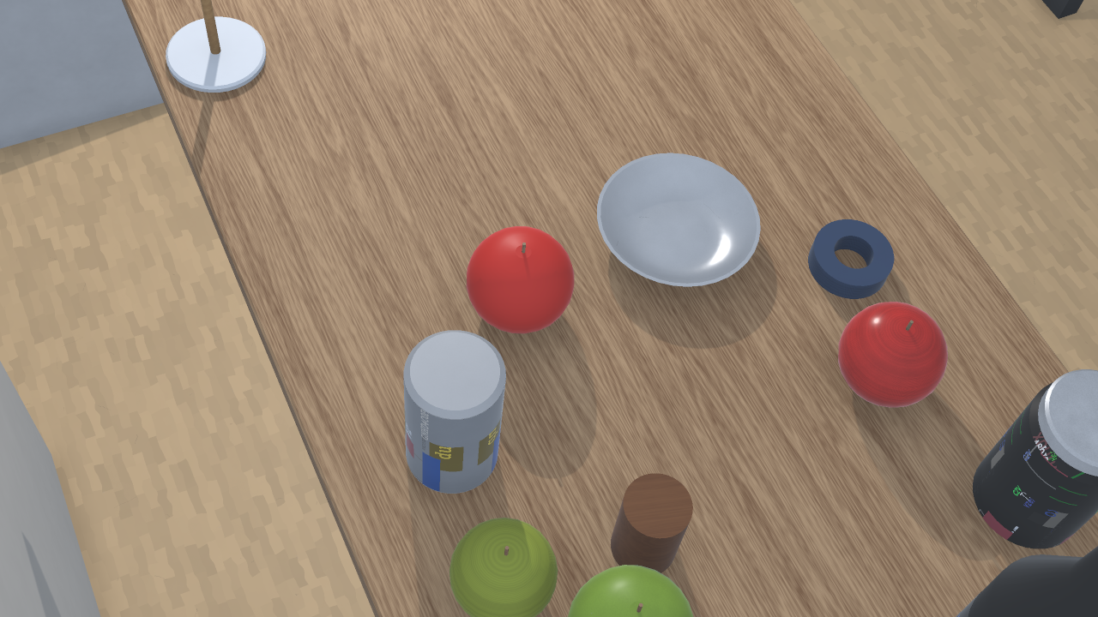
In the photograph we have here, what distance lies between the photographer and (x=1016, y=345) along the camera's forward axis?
1.039m

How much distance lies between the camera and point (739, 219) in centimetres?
106.7

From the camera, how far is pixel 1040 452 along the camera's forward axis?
860 millimetres

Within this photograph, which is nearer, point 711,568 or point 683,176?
point 711,568

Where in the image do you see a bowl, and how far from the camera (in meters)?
(678,219), 1.074 meters

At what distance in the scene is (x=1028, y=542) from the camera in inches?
36.75

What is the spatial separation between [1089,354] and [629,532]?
1.547 m

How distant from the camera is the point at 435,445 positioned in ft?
2.850

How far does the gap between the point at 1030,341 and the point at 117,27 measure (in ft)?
5.205

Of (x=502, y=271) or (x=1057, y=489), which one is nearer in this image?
(x=1057, y=489)

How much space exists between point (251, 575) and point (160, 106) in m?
0.885

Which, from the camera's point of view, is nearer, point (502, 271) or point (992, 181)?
point (502, 271)

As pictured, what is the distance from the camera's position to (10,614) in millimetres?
1095

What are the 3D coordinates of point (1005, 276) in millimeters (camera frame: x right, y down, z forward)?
(776, -55, 2238)

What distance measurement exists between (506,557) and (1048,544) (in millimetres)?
392

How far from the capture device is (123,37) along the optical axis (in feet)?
6.996

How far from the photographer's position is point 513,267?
0.953m

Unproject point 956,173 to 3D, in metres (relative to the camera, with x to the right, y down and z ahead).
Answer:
(0.726, -0.241, 2.351)
